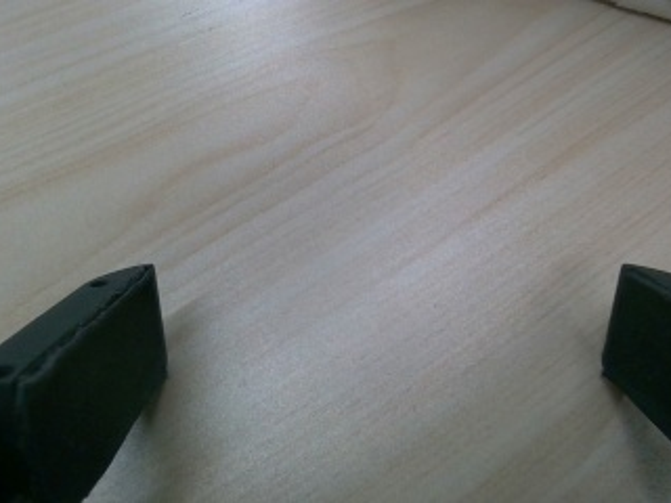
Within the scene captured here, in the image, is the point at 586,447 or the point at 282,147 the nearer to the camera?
the point at 586,447

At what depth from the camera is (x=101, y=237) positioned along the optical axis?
0.385ft

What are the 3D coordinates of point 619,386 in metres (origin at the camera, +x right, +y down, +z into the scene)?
(0.061, 0.029, 0.096)

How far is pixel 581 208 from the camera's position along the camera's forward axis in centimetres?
12.0

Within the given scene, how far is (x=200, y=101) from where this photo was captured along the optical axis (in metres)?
0.137

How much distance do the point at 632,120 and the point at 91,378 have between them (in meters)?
0.152

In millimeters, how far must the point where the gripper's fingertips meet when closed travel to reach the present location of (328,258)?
13

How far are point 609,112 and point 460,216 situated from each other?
0.200 ft

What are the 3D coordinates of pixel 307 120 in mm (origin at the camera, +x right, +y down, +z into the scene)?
(-8, -39, 134)

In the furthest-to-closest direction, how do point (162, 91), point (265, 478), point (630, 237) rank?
point (162, 91) → point (630, 237) → point (265, 478)

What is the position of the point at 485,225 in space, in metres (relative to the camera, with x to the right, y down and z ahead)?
(0.039, -0.007, 0.118)

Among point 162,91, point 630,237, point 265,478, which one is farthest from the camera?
point 162,91

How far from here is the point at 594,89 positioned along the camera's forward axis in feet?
0.455

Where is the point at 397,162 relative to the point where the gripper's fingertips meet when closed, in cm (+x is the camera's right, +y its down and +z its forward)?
(0.7, -3.2, 1.4)

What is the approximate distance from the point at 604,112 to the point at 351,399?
0.113 m

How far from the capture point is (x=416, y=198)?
0.122 m

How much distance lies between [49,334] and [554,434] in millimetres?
96

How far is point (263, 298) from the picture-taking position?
0.361 feet

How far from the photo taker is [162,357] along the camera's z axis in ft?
0.311

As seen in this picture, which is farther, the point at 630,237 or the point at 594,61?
the point at 594,61

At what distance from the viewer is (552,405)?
0.098 m

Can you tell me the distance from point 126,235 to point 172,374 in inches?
1.55

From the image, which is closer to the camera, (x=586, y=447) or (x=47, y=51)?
(x=586, y=447)

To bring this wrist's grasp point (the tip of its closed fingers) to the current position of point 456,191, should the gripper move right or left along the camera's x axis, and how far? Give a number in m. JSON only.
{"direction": "right", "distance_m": 0.022}

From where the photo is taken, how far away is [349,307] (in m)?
0.109

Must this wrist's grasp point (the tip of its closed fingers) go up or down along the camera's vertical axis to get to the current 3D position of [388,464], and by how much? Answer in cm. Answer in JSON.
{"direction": "down", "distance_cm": 3.6}

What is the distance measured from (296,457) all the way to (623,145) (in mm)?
122
